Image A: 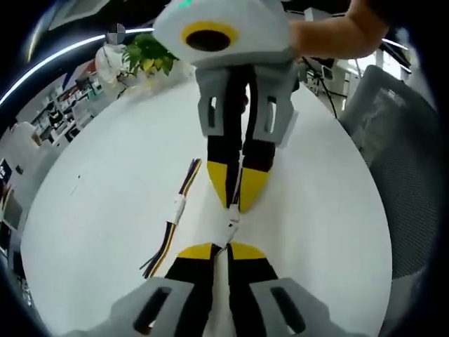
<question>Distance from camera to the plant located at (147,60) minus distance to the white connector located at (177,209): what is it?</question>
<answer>25.7 cm</answer>
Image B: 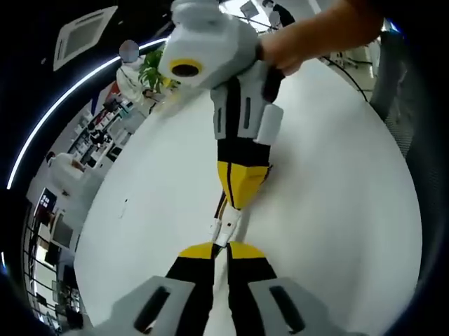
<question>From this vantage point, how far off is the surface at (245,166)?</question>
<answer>11.5 cm</answer>
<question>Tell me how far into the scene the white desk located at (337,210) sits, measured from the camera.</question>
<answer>11.3 cm</answer>
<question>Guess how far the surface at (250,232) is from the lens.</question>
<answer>15.1 cm</answer>
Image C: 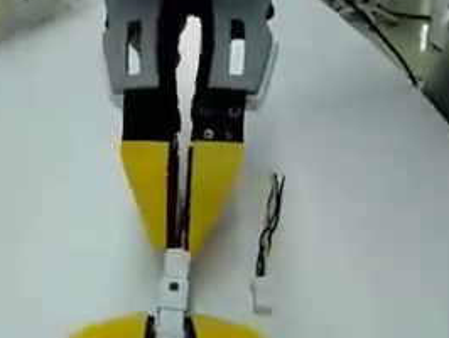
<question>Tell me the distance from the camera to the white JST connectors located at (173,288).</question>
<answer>13.5 cm</answer>
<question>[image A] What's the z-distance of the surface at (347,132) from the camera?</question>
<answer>21.9 cm</answer>
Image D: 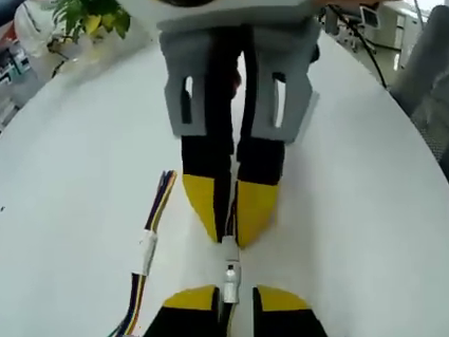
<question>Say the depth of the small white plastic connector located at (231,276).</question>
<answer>12.2 cm</answer>
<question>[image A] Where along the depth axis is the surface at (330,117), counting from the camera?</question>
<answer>24.3 cm</answer>
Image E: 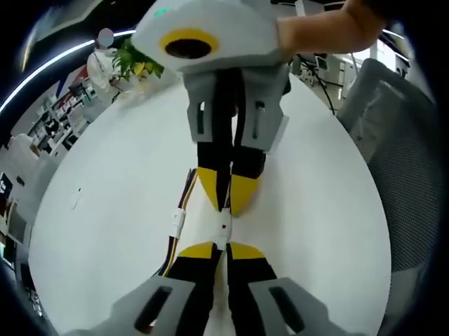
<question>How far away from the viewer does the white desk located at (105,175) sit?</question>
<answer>24.4 cm</answer>
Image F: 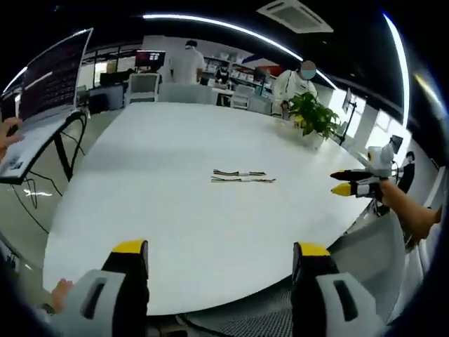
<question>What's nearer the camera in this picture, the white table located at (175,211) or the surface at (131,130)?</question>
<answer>the white table located at (175,211)</answer>
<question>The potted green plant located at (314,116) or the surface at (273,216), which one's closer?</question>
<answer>the surface at (273,216)</answer>
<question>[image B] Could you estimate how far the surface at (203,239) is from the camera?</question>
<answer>17.3 cm</answer>
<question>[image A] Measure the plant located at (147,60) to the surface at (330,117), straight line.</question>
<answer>65.1 cm</answer>
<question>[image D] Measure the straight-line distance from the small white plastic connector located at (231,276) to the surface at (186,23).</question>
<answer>13.9 cm</answer>
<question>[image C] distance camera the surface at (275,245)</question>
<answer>19.1 cm</answer>
